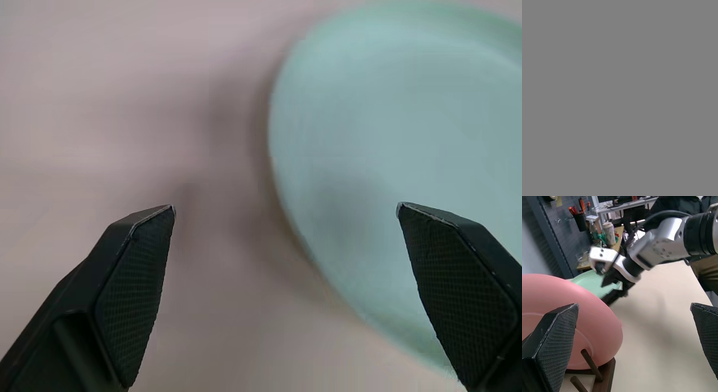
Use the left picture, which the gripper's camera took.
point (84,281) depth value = 6.2 centimeters
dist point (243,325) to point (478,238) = 7.1 centimeters
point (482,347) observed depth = 6.4 centimeters
